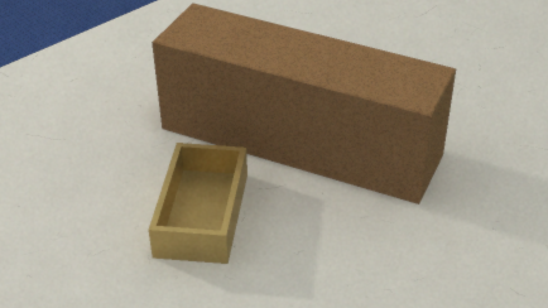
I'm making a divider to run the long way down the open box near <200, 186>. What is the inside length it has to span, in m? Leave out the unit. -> 0.068
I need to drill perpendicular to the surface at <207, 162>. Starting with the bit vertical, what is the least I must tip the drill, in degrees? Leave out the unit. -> 90
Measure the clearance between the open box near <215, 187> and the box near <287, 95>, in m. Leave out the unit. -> 0.018
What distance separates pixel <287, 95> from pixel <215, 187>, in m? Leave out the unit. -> 0.072
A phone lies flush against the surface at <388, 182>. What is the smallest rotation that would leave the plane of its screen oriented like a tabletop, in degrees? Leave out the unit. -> 90
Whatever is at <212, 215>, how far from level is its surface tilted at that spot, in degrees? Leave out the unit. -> 0
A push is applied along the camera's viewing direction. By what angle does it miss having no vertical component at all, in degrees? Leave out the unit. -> 40
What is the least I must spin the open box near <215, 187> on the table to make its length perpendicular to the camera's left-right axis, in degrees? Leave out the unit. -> 8
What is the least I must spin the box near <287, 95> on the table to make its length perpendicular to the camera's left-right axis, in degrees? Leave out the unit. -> 65
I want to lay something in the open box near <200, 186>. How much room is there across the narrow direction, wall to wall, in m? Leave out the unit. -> 0.036
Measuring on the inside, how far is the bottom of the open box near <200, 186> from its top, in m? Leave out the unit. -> 0.019
